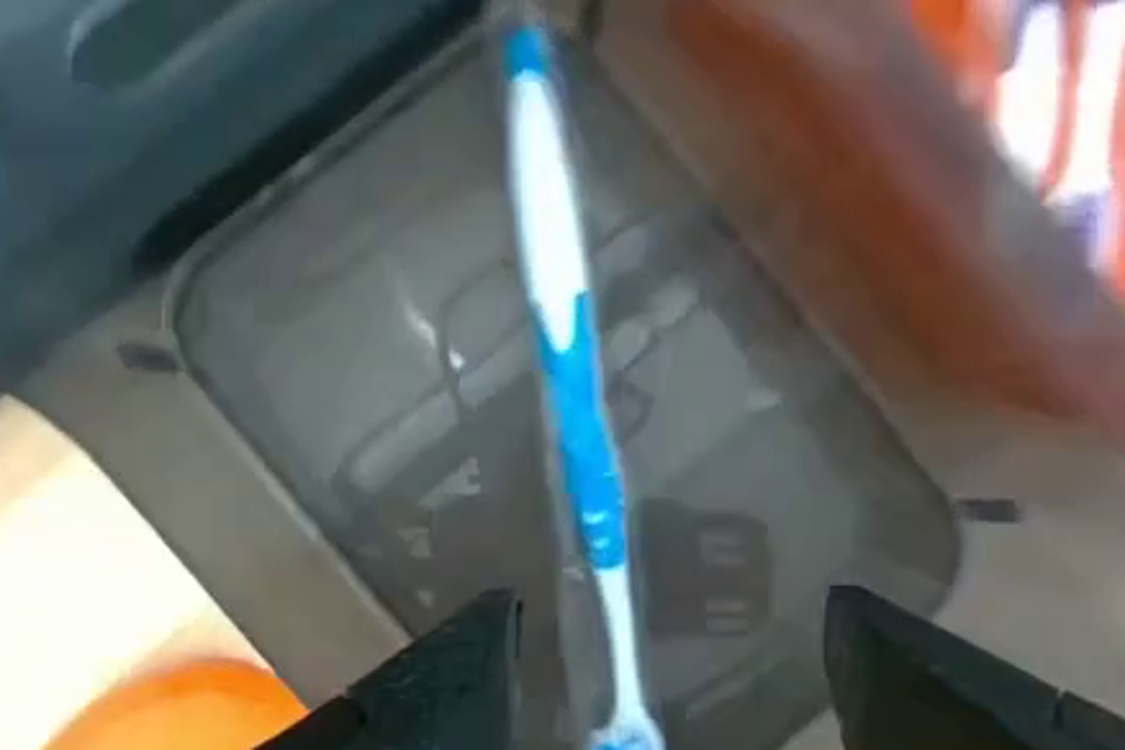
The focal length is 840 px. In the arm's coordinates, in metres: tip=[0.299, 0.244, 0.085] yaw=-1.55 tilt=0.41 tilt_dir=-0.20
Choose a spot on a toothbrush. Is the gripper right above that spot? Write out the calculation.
Toothbrush: pixel (625, 746)
Spot straight below the gripper: (605, 573)
Gap right in the image ≈ 0.003 m
Gap up in the image ≈ -0.039 m
Image right, in the arm's axes = (cos(yaw), sin(yaw)) = (cos(-1.55), sin(-1.55)) = (0.021, -1.000)
Image up, in the arm's axes = (-sin(yaw), cos(yaw)) = (1.000, 0.021)
Move = gap right × image right + gap up × image up = 0.003 × (0.021, -1.000) + (-0.039) × (1.000, 0.021) = (-0.039, -0.004) m
Target = tip + move = (0.299, 0.244) + (-0.039, -0.004) = (0.260, 0.240) m
Distance to move = √((-0.039)² + (-0.004)²) = 0.039 m
Lined up (within 0.02 m)? 0.039 ≥ 0.02, so no
